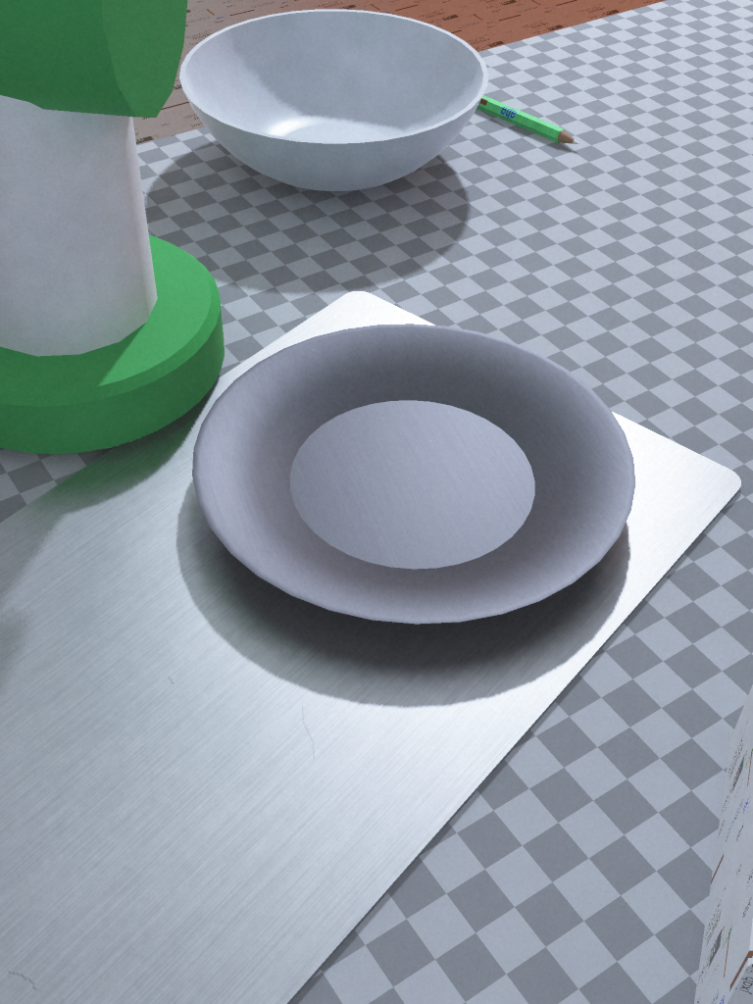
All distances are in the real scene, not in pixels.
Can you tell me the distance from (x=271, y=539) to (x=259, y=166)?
0.919ft

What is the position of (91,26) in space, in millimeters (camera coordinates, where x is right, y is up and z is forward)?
(-95, 159, 387)

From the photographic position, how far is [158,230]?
25.67 inches

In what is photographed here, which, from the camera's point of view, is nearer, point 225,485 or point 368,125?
point 225,485

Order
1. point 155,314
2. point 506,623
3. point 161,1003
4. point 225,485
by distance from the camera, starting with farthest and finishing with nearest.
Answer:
point 155,314 > point 225,485 > point 506,623 > point 161,1003

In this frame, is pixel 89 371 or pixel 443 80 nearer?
pixel 89 371

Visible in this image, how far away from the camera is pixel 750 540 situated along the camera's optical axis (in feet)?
1.597

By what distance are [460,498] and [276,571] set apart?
93mm

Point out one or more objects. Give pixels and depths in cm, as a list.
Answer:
- plate (414, 474): 50.3 cm

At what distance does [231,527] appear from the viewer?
1.510 ft

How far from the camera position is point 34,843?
379 millimetres

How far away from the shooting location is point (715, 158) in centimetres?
72.4

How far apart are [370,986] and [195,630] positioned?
0.495ft

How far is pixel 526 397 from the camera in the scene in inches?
20.85

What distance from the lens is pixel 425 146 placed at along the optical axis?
638 millimetres

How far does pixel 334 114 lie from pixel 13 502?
1.234 ft

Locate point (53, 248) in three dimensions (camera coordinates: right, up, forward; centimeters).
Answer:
(-13.1, 10.3, 47.1)

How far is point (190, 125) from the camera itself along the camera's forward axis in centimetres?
251.0
